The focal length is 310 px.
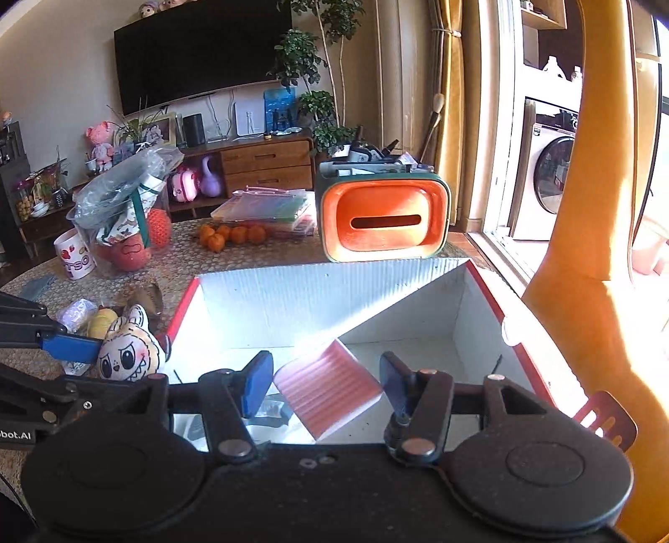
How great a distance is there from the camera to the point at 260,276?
30.0 centimetres

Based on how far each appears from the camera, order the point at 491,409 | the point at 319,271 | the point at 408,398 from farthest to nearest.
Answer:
the point at 319,271
the point at 408,398
the point at 491,409

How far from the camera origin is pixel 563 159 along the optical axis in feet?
4.17

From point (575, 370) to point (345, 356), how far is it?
20.76 inches

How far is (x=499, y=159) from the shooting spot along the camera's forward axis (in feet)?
4.29

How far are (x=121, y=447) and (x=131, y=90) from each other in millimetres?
2311

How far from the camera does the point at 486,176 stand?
1384 millimetres

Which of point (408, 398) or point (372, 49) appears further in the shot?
point (372, 49)

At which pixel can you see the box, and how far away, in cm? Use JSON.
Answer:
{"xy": [314, 301], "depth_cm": 31.8}

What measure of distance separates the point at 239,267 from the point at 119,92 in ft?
6.84

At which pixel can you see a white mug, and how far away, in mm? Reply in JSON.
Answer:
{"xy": [75, 259], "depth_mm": 507}

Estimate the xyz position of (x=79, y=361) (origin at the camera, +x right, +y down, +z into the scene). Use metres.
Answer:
(-0.161, 0.050, 0.150)

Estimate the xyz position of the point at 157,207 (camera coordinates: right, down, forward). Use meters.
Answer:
(-0.342, -0.157, 0.547)

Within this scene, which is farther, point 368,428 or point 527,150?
point 527,150

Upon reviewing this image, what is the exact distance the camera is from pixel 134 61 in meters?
1.34

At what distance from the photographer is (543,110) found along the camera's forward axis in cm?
112.8

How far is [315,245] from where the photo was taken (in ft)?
1.83

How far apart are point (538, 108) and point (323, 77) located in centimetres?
120.3

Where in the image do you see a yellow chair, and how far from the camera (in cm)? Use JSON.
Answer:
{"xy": [586, 313], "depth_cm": 40.0}

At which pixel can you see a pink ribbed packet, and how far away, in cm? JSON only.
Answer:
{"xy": [330, 389], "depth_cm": 13.8}

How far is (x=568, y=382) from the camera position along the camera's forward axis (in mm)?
268
